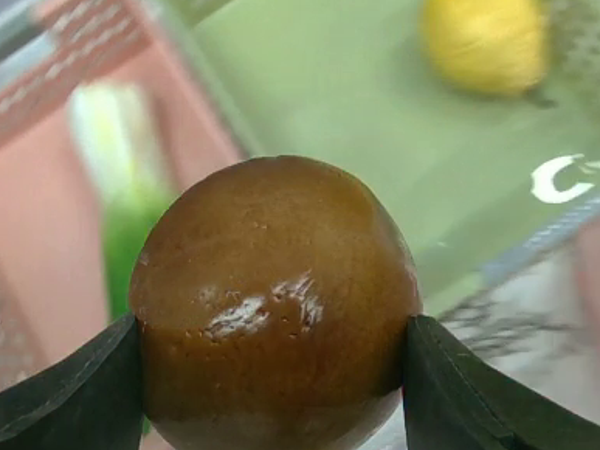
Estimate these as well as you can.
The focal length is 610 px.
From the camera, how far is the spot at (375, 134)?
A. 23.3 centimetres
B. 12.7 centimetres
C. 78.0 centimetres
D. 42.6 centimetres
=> D.
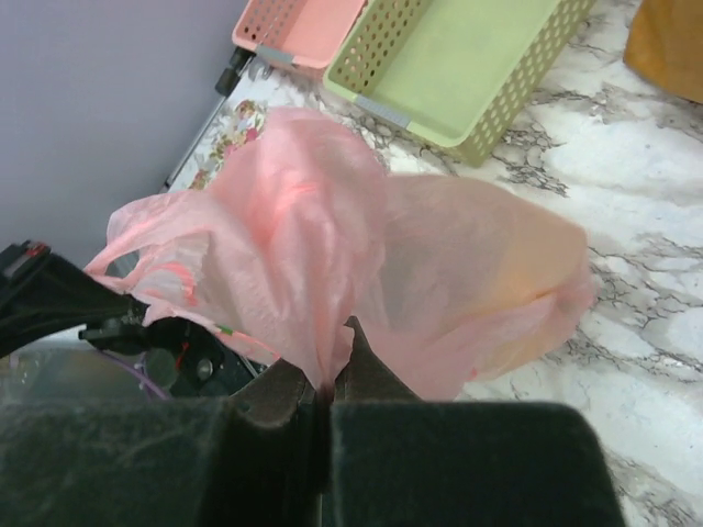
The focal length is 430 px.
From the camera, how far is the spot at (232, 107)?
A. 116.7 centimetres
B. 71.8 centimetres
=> B.
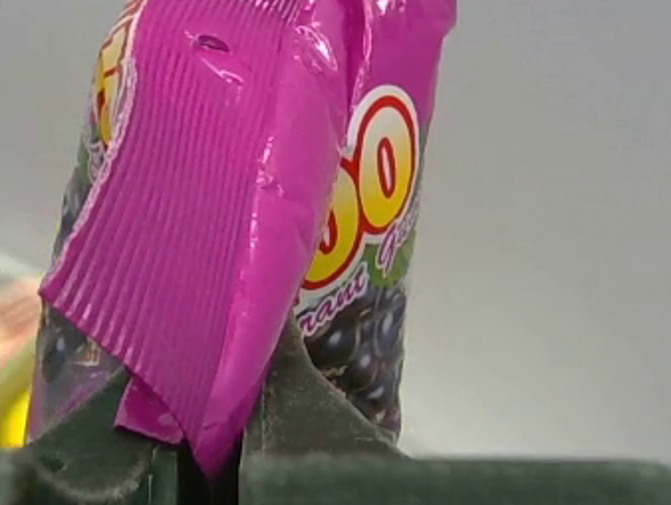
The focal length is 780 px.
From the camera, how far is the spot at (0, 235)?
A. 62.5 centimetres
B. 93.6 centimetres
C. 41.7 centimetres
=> B.
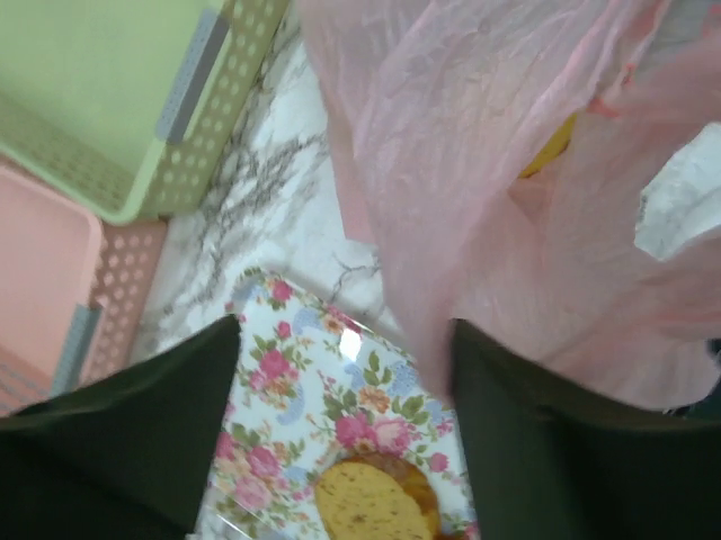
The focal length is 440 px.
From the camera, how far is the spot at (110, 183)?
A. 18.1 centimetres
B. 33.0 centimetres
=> B.
